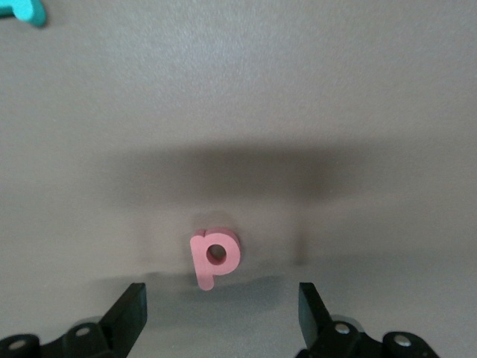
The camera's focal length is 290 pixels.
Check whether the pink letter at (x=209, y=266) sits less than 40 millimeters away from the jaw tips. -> yep
